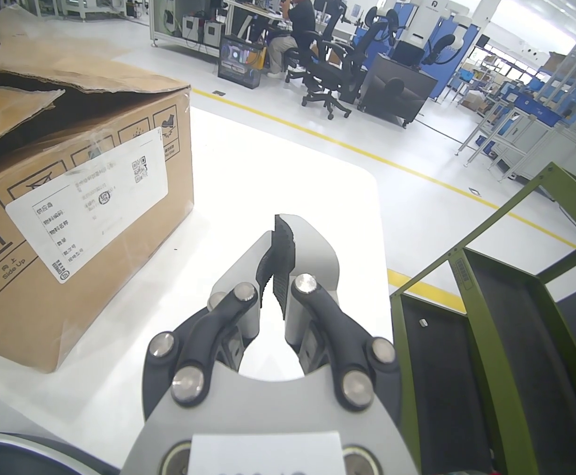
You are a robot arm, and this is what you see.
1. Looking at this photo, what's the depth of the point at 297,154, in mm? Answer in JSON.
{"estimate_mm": 506}
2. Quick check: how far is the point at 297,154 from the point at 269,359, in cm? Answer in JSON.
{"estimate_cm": 41.9}
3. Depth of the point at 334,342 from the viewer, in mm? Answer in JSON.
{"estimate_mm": 69}
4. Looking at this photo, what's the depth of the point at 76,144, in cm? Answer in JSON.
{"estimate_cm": 12.6}
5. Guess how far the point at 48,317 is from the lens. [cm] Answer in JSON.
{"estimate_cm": 14.5}
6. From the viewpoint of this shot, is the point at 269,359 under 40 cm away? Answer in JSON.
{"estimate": true}
